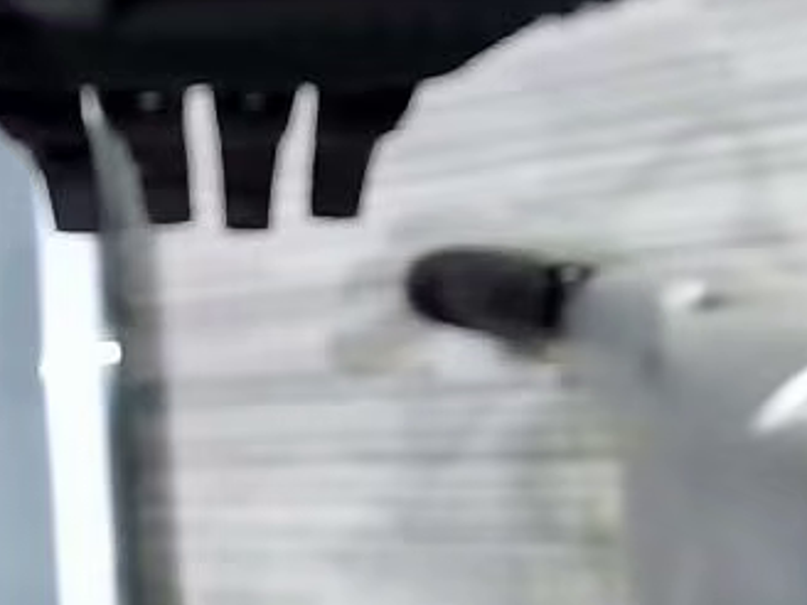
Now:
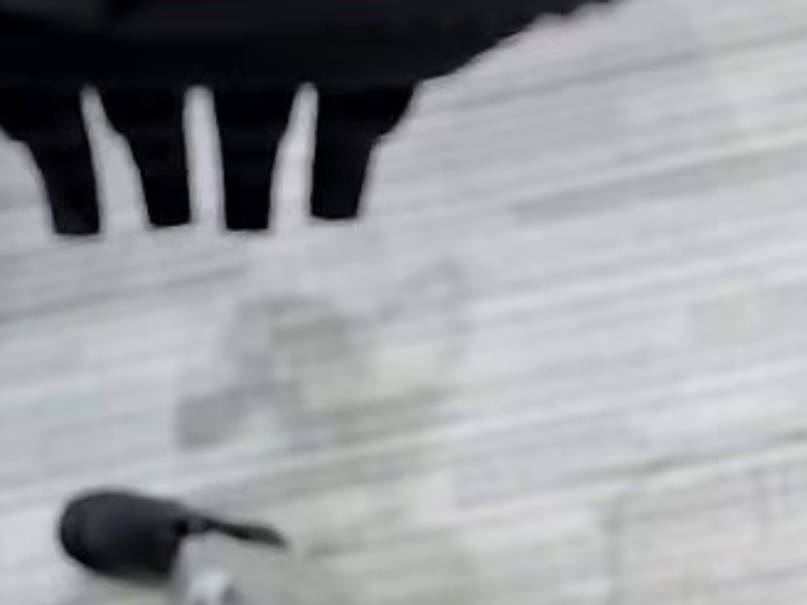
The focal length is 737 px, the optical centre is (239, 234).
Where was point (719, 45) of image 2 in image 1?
out of view
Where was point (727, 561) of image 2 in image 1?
out of view
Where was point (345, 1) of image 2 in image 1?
on the gripper
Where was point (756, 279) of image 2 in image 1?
out of view
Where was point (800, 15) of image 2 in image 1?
out of view
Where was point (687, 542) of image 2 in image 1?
out of view
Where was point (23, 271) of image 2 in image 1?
out of view
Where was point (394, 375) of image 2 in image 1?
out of view
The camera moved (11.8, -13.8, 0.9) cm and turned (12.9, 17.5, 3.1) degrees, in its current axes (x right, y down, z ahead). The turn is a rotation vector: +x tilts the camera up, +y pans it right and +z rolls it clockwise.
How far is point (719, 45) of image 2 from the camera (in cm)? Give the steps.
Same point in image 1: out of view, so can't triangulate
Estimated depth ~ 64.2 cm
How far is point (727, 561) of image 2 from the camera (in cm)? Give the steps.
Same point in image 1: out of view, so can't triangulate
Estimated depth ~ 55.3 cm
